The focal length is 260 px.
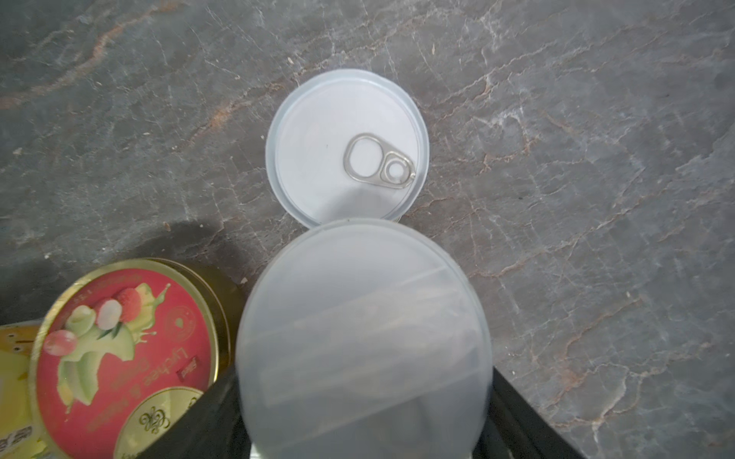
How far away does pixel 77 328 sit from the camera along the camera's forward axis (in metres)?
0.132

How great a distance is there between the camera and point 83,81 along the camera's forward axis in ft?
0.640

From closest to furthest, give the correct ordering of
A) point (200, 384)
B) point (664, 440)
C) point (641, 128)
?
point (200, 384) → point (664, 440) → point (641, 128)

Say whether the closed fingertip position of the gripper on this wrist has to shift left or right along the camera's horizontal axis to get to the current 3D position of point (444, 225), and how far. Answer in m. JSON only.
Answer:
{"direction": "right", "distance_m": 0.057}

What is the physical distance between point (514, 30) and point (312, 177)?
19.1 cm

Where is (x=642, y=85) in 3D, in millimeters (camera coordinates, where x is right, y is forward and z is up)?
(201, 183, 89)

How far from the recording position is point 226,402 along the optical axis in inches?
2.88

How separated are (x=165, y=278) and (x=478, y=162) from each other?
0.200 meters

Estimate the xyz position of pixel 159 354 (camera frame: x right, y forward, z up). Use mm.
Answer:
(-102, 130, -64)

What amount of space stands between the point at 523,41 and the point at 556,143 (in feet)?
0.250

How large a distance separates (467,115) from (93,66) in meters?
0.285

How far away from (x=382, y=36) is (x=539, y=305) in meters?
0.207

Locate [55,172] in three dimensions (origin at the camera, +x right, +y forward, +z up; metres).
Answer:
(-0.222, 0.186, 0.032)

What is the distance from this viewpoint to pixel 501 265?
0.555 ft

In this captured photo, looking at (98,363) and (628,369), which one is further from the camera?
(628,369)

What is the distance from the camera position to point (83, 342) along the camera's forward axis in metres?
0.132

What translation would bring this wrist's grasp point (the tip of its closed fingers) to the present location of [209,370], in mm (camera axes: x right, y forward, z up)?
(-74, 34, -20)

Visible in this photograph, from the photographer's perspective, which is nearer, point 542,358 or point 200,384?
point 200,384

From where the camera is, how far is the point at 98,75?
19.5 centimetres

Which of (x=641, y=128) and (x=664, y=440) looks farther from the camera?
(x=641, y=128)

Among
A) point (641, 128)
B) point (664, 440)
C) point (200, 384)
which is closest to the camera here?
point (200, 384)

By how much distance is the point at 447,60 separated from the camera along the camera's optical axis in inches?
7.43

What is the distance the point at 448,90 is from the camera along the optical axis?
18.6 centimetres

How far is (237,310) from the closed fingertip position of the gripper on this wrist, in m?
0.095

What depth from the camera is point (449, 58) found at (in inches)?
7.44

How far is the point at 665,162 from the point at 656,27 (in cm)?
9.7

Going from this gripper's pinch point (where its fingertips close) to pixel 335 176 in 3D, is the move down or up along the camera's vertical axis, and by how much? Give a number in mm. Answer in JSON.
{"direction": "up", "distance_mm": 69}
